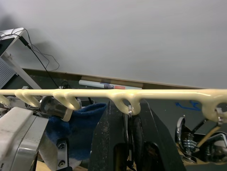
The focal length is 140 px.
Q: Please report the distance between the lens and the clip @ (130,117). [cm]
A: Roughly 7.2 centimetres from the viewpoint.
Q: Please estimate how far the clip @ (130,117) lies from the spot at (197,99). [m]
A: The distance is about 0.033 metres.
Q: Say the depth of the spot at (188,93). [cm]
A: Close to 6.2 centimetres.
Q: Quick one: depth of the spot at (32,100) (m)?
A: Depth: 0.088 metres.
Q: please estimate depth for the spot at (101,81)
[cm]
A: 122.6 centimetres, roughly.
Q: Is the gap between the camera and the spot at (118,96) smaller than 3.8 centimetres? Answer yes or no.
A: no
